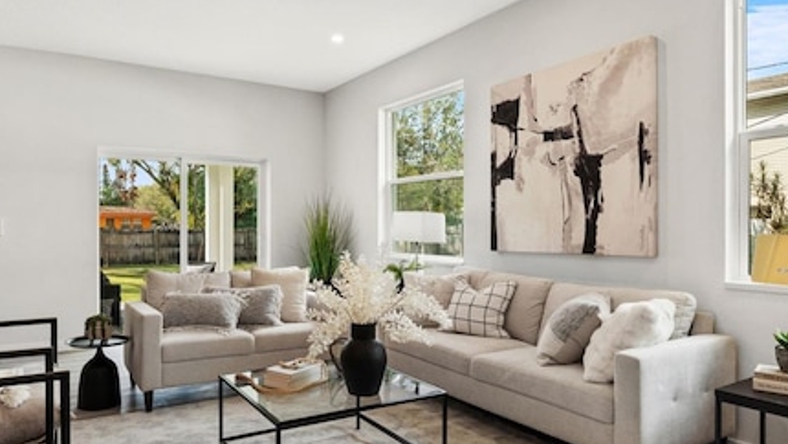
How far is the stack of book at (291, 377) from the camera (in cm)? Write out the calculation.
Opposite edges: (259, 383), (323, 370)
Real size ≈ 30.3 cm
Apparent size = sqrt((323 - 259)^2 + (383 - 370)^2) = 65 px
Focal length ≈ 580 px
Depth = focal length * real size / apparent size = 580 * 30.3 / 65 = 270.4 cm
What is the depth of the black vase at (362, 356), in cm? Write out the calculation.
Opposite edges: (357, 323), (357, 398)
Real size ≈ 33.2 cm
Apparent size = 398 - 323 = 75 px
Depth = focal length * real size / apparent size = 580 * 33.2 / 75 = 256.7 cm
